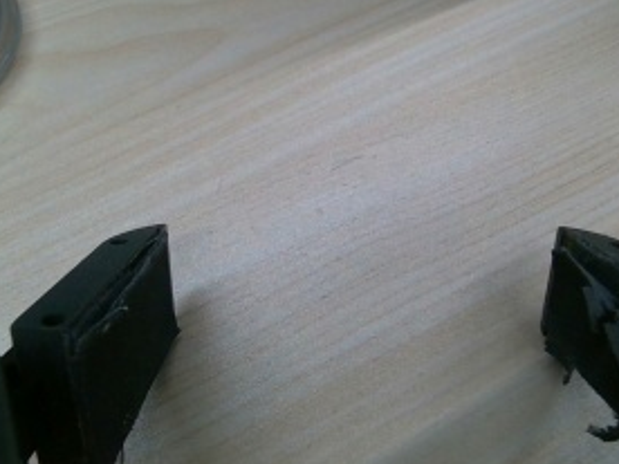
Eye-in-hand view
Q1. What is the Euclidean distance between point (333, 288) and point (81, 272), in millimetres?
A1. approximately 51 mm

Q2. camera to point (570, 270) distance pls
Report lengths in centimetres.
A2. approximately 7.5 cm

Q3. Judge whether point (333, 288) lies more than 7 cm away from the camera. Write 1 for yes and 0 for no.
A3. 1

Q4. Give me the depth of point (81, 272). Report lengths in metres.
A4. approximately 0.074 m

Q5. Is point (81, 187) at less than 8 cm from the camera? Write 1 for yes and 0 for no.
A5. 0

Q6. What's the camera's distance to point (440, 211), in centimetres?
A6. approximately 11.3 cm

